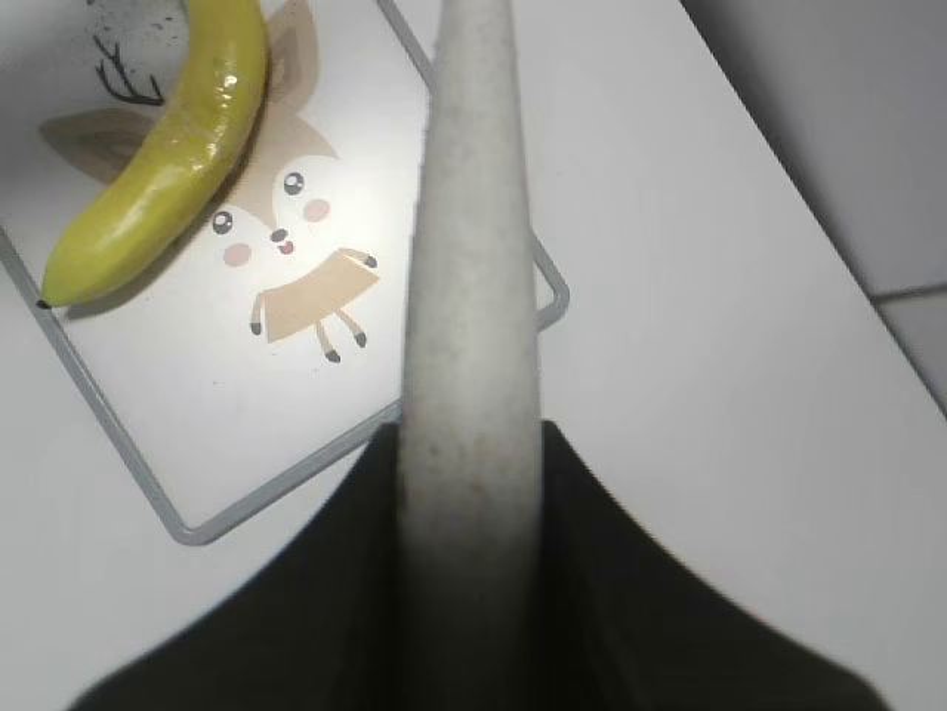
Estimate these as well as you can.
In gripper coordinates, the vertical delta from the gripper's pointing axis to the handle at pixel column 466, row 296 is 3.9 cm up.
